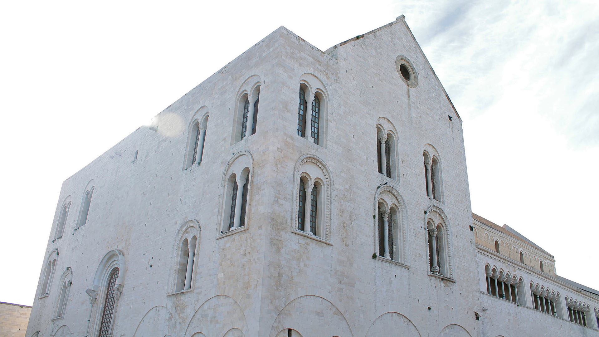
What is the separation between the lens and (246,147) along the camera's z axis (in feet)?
52.9

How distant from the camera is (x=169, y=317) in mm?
16938

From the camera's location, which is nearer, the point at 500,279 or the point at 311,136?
the point at 311,136

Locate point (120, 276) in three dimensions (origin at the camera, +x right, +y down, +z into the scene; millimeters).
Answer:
(-8139, 4940, 20938)

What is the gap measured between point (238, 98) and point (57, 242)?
19.8 meters

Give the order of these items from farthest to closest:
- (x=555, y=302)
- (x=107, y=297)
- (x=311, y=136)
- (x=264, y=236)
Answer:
(x=555, y=302)
(x=107, y=297)
(x=311, y=136)
(x=264, y=236)

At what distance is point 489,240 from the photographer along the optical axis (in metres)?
31.2

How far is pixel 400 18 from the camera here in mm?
23562

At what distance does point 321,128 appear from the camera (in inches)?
674

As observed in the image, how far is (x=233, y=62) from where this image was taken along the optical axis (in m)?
19.0

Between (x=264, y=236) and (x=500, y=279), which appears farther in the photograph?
(x=500, y=279)

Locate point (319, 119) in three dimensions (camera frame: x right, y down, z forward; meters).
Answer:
(0.76, -1.86, 17.36)

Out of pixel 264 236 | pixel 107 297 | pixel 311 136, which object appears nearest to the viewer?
pixel 264 236

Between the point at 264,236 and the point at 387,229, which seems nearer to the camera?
the point at 264,236

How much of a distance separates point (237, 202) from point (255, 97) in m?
4.12

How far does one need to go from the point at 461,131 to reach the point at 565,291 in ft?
47.0

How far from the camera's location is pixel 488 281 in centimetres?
2411

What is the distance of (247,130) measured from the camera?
16.9 m

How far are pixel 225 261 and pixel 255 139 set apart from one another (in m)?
4.20

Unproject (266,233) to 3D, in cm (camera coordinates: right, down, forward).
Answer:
(-98, 194, 1371)

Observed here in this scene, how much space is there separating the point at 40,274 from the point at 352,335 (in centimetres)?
2452

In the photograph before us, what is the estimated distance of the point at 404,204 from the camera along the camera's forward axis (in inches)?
747

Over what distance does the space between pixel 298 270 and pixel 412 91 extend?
39.8 feet
